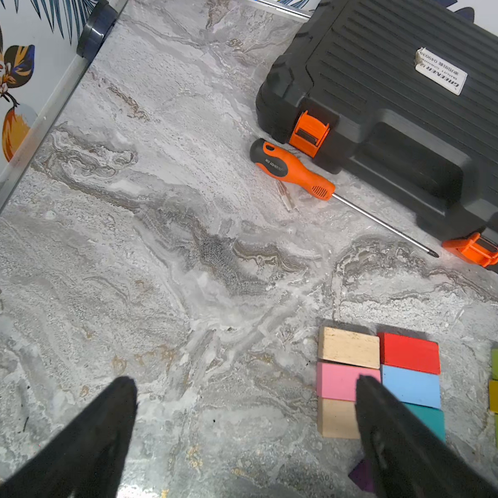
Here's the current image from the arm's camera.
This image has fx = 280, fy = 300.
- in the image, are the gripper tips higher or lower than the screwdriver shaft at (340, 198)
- In the image, the gripper tips appear lower than the screwdriver shaft at (340, 198).
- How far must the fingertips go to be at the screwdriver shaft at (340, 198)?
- Approximately 28.3cm.
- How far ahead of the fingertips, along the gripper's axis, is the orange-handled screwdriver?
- The orange-handled screwdriver is 26.3cm ahead.
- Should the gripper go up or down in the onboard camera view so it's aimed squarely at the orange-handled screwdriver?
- It has to go up to point at the orange-handled screwdriver.
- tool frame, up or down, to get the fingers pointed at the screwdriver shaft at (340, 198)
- For pointing at the screwdriver shaft at (340, 198), the required vertical shift in the tool frame is down.
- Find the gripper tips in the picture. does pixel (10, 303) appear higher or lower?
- In the picture, pixel (10, 303) appears higher than the gripper tips.
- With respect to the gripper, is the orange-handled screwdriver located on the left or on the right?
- Right.
